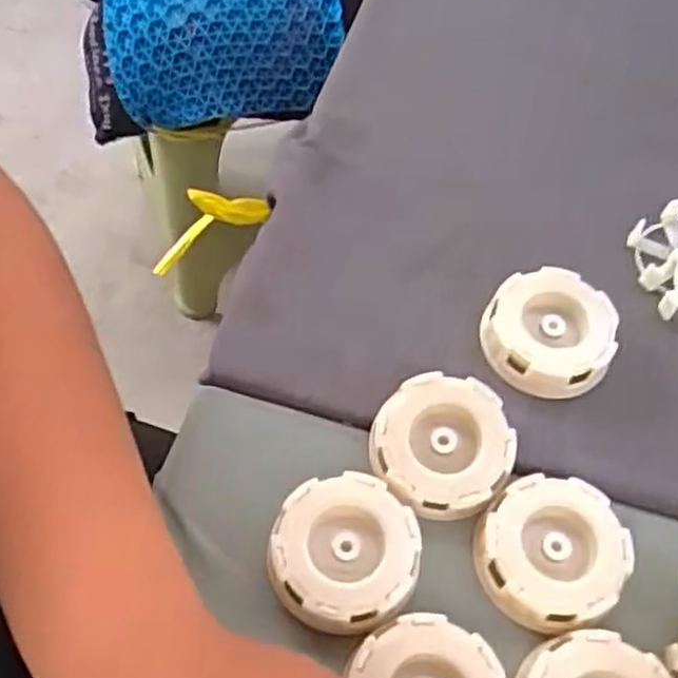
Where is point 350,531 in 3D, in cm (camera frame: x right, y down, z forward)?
(0.5, 8.0, 32.2)

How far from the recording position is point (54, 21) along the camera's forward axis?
4.294ft

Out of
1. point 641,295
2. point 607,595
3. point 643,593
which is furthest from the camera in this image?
point 641,295

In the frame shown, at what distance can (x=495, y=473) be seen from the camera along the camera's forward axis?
12.92 inches

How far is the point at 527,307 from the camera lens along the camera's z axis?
14.90 inches

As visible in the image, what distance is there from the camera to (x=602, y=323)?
1.183ft

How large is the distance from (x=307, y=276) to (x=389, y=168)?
3.97 inches

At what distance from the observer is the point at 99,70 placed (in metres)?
0.809

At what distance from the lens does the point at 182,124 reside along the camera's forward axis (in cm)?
81.9

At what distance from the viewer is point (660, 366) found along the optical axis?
0.376 meters

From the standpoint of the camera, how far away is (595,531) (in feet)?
1.062

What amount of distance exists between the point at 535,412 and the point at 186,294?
865 mm

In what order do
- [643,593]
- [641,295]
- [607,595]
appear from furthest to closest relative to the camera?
[641,295], [643,593], [607,595]

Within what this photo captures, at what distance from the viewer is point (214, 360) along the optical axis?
0.374m

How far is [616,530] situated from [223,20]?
64.9cm

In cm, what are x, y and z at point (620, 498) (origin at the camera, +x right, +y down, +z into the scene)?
(12.7, 7.2, 34.9)

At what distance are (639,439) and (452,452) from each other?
0.295 ft

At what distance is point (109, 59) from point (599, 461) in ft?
2.185

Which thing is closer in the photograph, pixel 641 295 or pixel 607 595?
pixel 607 595

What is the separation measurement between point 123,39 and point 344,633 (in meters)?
0.661

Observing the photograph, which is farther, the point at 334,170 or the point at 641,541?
the point at 334,170

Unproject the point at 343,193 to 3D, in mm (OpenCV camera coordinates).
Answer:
(2, -79, 422)

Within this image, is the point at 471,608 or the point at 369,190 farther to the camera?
the point at 369,190
